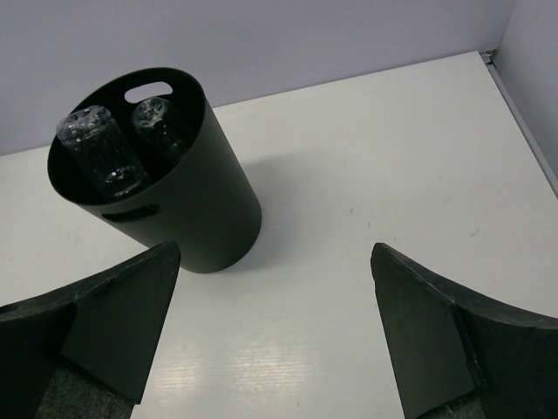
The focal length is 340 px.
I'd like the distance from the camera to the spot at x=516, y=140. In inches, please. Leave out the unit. 21.1
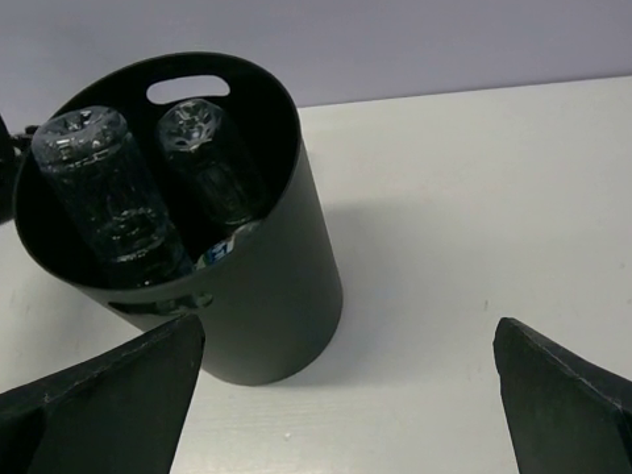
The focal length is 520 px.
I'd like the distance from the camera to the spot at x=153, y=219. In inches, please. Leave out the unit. 15.8
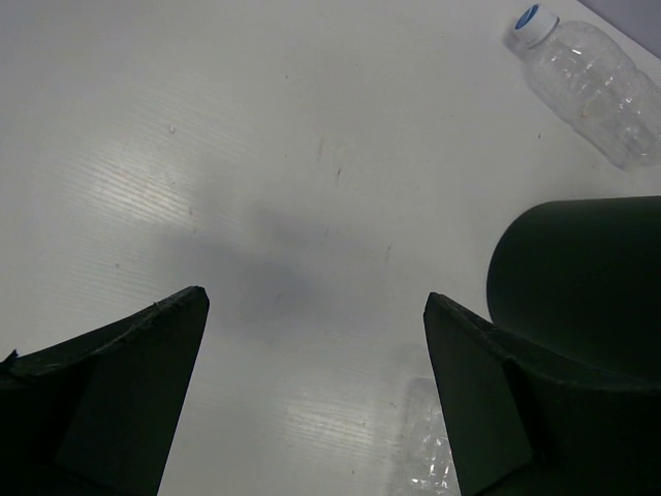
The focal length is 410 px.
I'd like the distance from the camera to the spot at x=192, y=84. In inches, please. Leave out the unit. 12.5
